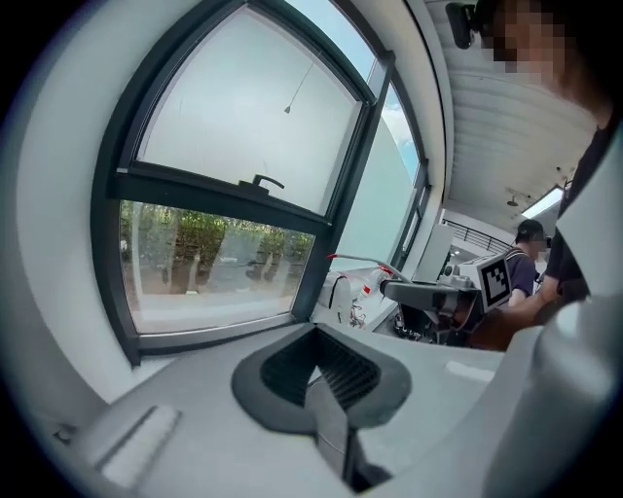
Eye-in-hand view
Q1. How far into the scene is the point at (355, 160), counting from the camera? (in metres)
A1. 0.700 metres

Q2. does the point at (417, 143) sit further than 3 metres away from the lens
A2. No

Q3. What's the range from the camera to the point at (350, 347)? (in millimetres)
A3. 73 millimetres

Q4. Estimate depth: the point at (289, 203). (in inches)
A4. 23.5 inches

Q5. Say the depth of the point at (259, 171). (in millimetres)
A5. 501 millimetres

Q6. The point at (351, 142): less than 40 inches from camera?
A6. Yes

